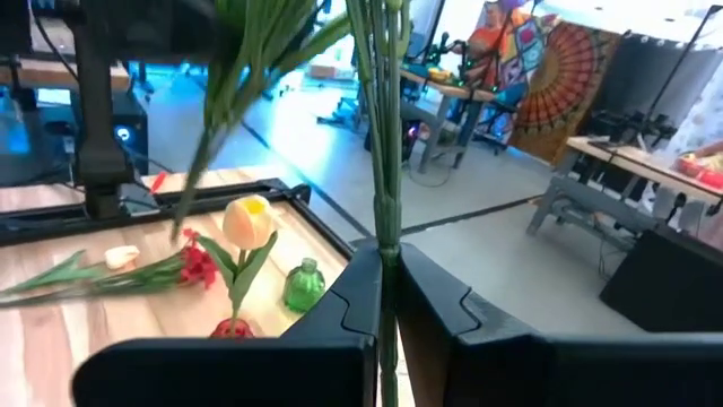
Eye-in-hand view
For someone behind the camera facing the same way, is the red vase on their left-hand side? yes
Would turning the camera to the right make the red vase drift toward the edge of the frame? yes
